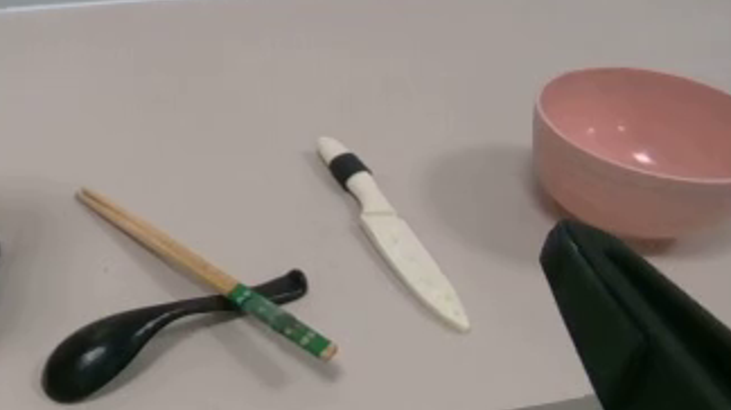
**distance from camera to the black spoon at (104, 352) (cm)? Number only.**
35

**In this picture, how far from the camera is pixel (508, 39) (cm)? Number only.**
80

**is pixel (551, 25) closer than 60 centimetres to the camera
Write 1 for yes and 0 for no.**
0

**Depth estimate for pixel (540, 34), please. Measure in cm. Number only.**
82

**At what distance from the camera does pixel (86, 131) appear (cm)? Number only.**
57

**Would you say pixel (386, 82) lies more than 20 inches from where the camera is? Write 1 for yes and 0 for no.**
1

